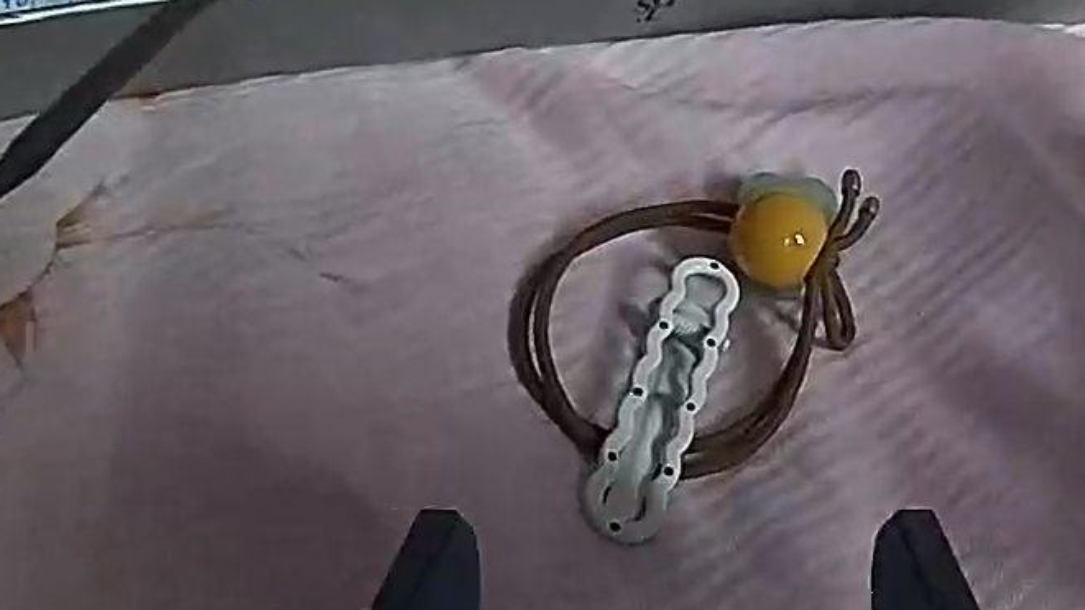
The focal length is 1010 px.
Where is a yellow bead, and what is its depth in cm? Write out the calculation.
Location: (775, 226)
Endpoints: (754, 281), (798, 193)
Apparent size = sqrt((798 - 754)^2 + (281 - 193)^2) = 98 px
Physical size ≈ 1.8 cm
Depth = focal length * physical size / apparent size = 1010 * 1.8 / 98 = 18.6 cm
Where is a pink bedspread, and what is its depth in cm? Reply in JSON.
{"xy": [25, 492], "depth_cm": 12.9}
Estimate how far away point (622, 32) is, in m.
0.223
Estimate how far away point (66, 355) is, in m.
0.146
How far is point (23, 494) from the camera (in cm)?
12.9
